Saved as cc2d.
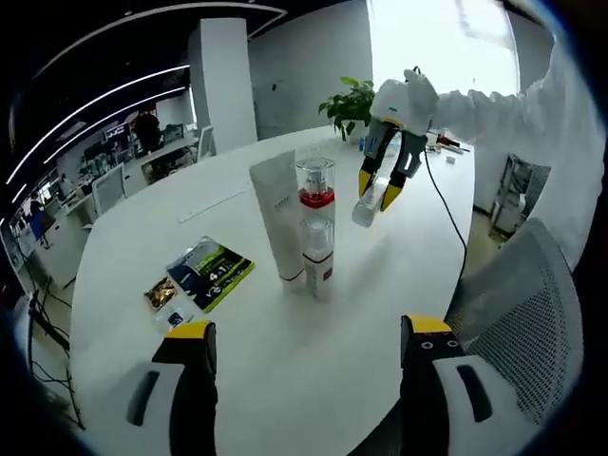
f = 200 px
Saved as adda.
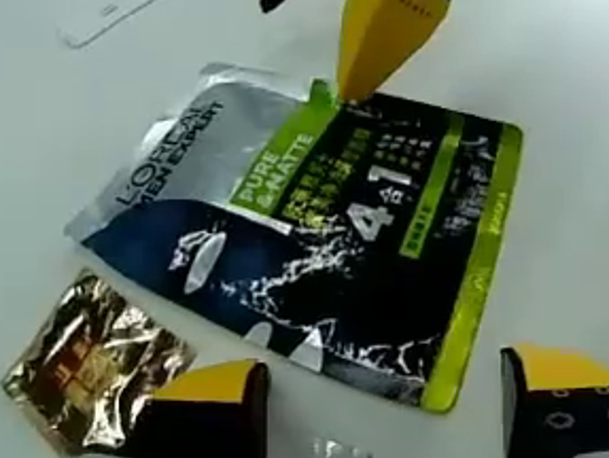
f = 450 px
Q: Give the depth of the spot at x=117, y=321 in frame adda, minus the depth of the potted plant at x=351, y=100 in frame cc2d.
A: -64 cm.
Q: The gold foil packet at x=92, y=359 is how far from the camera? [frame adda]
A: 14 cm.
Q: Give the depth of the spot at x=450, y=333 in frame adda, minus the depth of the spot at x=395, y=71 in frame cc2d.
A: -151 cm.
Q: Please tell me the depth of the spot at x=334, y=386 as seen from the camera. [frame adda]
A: 13 cm.
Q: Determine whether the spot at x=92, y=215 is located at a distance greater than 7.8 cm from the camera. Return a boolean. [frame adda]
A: True
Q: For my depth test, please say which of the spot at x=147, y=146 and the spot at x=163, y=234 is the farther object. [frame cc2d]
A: The spot at x=147, y=146.
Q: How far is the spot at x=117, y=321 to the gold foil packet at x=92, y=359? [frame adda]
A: 2 cm.
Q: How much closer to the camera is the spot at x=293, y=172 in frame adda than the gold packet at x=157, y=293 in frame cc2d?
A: 10 cm.
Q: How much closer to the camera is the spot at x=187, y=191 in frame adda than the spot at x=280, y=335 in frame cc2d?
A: 5 cm.
